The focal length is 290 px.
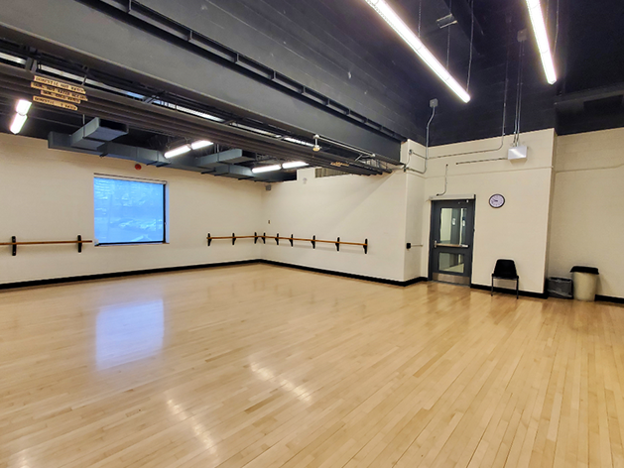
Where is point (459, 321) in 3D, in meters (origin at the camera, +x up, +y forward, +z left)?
(-1.33, 4.36, -2.25)

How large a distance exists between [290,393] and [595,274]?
647cm

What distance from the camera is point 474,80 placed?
6.26 m

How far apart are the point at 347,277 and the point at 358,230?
1.29 meters

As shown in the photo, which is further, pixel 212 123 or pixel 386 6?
pixel 212 123

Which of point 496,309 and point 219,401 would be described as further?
point 496,309

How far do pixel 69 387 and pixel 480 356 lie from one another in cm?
407

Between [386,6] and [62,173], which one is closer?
[386,6]

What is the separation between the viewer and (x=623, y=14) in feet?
14.5

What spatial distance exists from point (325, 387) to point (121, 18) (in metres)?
3.53

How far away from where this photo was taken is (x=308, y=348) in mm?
3379

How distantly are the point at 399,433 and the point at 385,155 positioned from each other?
498 cm

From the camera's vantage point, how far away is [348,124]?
4.79 meters

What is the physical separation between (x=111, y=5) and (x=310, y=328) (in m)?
3.86

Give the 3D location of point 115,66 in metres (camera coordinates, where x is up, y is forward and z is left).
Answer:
(1.34, 2.33, 1.57)

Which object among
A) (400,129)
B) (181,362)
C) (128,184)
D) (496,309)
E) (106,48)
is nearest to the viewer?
(106,48)

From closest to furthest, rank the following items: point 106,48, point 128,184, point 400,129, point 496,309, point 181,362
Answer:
1. point 106,48
2. point 181,362
3. point 496,309
4. point 400,129
5. point 128,184

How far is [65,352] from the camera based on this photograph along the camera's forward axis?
3209 mm

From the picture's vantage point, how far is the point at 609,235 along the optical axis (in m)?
5.53

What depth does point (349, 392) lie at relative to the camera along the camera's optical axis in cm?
251

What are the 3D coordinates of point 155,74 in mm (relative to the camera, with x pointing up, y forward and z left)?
(1384, 2525, 1357)

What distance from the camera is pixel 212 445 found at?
1875 millimetres

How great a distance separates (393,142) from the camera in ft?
20.4
